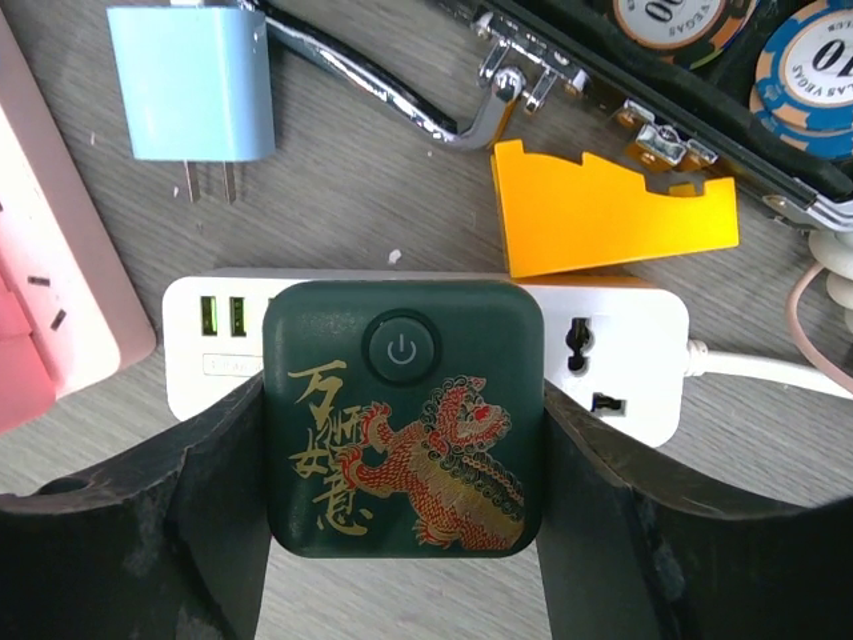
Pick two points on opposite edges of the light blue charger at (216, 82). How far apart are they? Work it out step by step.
True span ~ 4.3 cm
Endpoints: (120, 86), (269, 81)
Span in pixels = sqrt((269 - 120)**2 + (86 - 81)**2) = 149 px
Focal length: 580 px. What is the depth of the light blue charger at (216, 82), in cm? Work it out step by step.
Depth = focal length * true span / span in pixels = 580 * 4.3 / 149 = 16.7 cm
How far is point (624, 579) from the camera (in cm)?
7.6
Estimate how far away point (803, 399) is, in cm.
19.6
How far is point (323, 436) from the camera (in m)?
0.111
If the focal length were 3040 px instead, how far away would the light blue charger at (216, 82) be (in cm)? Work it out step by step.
Depth = focal length * true span / span in pixels = 3040 * 4.3 / 149 = 87.7 cm
